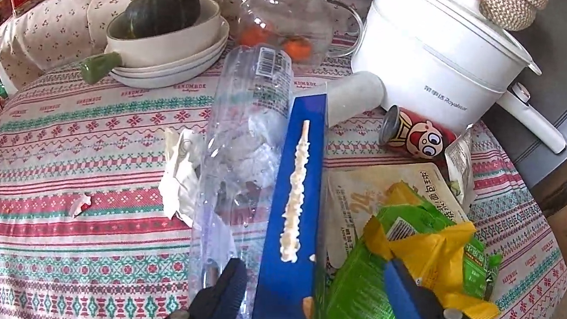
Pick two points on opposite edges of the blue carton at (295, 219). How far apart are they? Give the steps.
Real span ~ 2.4 cm
Edge pixels: (269, 215), (318, 223)
Span in the image = sqrt((318 - 269)**2 + (223 - 215)**2) = 50 px
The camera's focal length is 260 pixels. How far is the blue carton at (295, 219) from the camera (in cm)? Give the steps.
Distance = focal length * real span / span in the image = 260 * 2.4 / 50 = 12.5 cm
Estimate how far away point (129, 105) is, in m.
0.240
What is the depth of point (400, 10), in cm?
22.7
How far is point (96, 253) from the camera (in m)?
0.160
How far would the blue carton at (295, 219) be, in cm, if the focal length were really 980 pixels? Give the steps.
Distance = focal length * real span / span in the image = 980 * 2.4 / 50 = 47.0 cm
